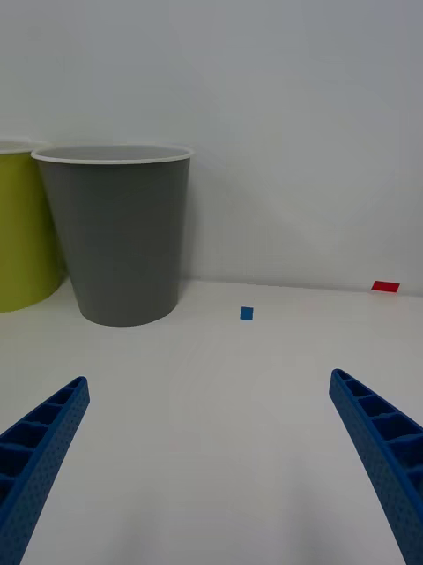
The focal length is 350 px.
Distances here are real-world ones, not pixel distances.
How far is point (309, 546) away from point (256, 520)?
0.041 meters

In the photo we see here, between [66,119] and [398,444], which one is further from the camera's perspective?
[66,119]

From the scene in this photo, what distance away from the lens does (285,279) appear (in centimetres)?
62.1

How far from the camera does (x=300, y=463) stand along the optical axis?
306 millimetres

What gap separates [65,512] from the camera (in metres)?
0.288

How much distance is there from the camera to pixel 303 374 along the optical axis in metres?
0.408

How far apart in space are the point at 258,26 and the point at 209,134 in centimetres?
15.0

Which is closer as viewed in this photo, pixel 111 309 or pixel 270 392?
pixel 270 392

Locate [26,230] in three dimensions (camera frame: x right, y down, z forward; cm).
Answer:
(-27.7, -8.3, 52.7)

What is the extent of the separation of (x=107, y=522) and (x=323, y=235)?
0.481 meters

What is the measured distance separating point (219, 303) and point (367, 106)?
1.161 ft

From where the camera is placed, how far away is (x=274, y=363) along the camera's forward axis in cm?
43.1

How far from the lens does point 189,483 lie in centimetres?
30.0

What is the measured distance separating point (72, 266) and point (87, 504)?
308 mm

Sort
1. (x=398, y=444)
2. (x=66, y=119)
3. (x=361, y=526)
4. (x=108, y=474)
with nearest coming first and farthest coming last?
1. (x=398, y=444)
2. (x=361, y=526)
3. (x=108, y=474)
4. (x=66, y=119)

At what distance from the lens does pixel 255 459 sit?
0.314 m

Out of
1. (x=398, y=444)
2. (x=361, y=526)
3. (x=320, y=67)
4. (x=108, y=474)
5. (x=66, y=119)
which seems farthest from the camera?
(x=66, y=119)

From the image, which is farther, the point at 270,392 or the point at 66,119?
the point at 66,119

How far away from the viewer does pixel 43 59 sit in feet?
1.719

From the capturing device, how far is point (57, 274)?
62.8 centimetres

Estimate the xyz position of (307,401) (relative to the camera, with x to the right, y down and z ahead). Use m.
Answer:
(0.107, 0.125, 0.372)

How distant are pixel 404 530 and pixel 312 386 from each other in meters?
0.316

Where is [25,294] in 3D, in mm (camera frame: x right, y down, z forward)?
(-303, 15, 571)
